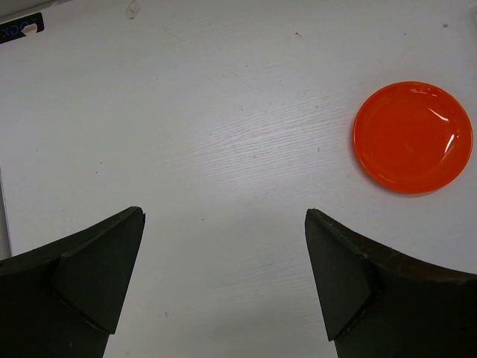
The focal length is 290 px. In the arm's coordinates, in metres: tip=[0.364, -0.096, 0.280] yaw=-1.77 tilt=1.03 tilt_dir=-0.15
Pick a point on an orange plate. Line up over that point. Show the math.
Orange plate: at (413, 130)
Going straight down, the gripper lands at: (245, 220)
Offset right in the image ≈ 0.229 m
Offset up in the image ≈ 0.123 m
Image right, in the arm's axes = (cos(yaw), sin(yaw)) = (cos(-1.77), sin(-1.77)) = (-0.198, -0.980)
Image up, in the arm's axes = (-sin(yaw), cos(yaw)) = (0.980, -0.198)
Move = offset right × image right + offset up × image up = 0.229 × (-0.198, -0.980) + 0.123 × (0.980, -0.198) = (0.075, -0.249) m
Goal = tip + move = (0.364, -0.096) + (0.075, -0.249) = (0.439, -0.345) m
Length of the move = √(0.075² + (-0.249)²) = 0.260 m
Lined up to begin with (within 0.02 m)? 0.260 ≥ 0.02, so no
